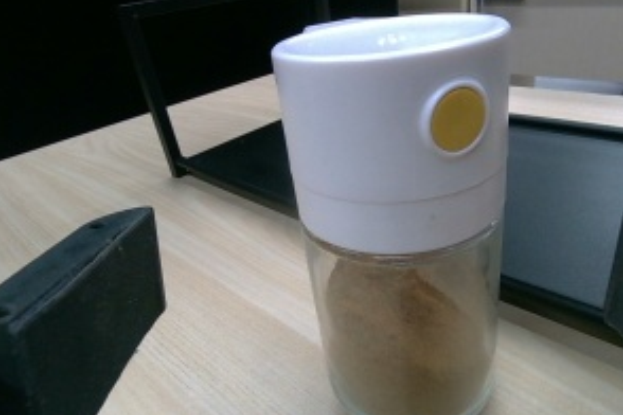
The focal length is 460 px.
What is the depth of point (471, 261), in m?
0.126
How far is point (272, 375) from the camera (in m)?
0.199
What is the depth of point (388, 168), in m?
0.108
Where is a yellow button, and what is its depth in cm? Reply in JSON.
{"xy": [458, 111], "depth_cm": 10.4}
